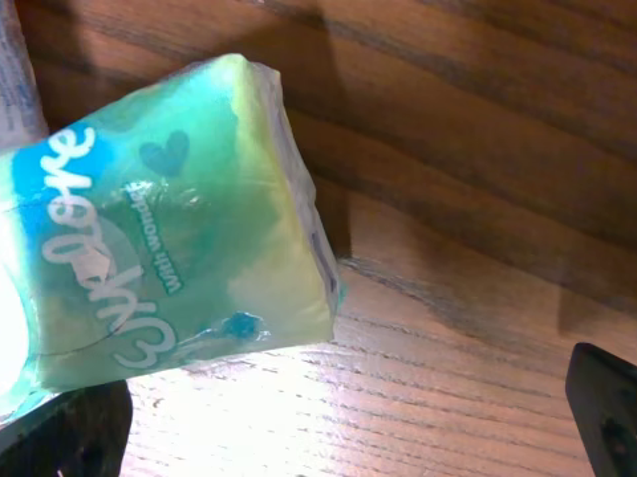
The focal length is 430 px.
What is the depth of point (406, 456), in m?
0.116
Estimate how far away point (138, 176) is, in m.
0.064
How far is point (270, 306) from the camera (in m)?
0.072
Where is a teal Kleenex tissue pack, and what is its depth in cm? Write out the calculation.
Location: (124, 259)
Opposite edges: (79, 122), (151, 371)
Span in the image = sqrt((151 - 79)^2 + (371 - 122)^2) = 259 px
True span: about 4.3 cm
Depth = focal length * true span / span in the image = 430 * 4.3 / 259 = 7.1 cm
